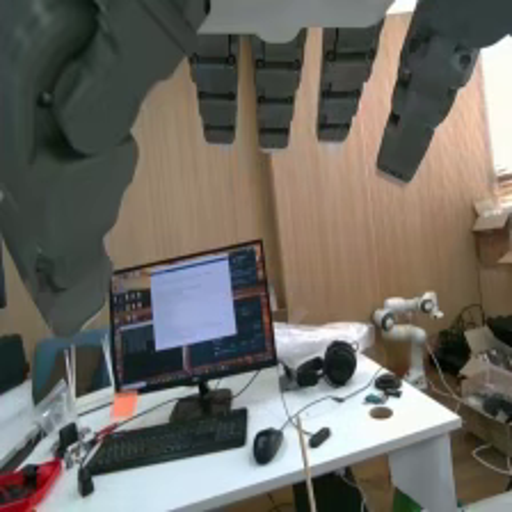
Measure the monitor for me, longest side.
Answer: approx. 51.8 cm
Distance of the monitor from the lens?
Answer: approx. 103.1 cm
